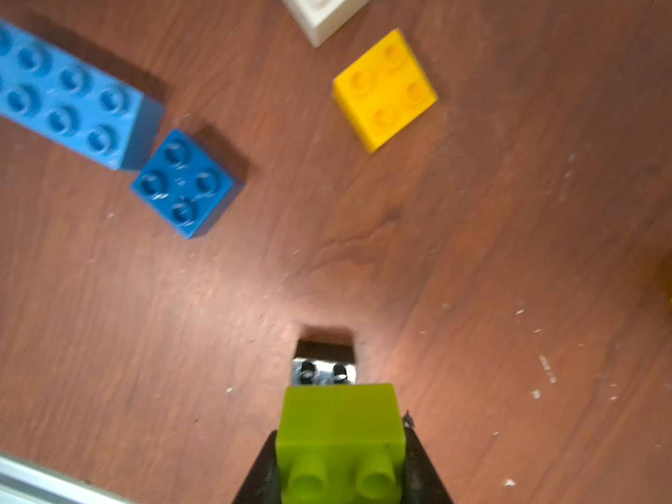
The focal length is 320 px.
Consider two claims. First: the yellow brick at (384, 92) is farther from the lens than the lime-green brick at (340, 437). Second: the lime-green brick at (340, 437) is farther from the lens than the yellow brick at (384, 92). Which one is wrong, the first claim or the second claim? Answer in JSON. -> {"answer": "the second claim"}
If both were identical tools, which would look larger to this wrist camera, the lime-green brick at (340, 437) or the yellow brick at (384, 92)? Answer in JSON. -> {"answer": "the lime-green brick"}
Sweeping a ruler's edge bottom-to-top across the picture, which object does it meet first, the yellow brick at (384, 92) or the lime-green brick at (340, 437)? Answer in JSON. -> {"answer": "the lime-green brick"}
